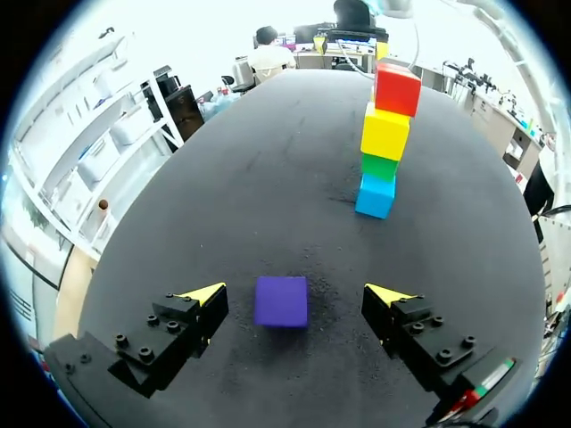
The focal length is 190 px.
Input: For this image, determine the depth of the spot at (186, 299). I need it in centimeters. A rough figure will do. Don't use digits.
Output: Seven centimetres
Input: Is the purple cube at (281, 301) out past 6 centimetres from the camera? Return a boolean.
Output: True
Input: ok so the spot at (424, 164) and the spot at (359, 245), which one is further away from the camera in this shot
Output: The spot at (424, 164)
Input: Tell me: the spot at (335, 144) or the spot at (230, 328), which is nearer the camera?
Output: The spot at (230, 328)
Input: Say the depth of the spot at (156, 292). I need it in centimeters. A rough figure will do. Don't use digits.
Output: Fourteen centimetres
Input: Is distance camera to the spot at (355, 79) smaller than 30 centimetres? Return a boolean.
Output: False
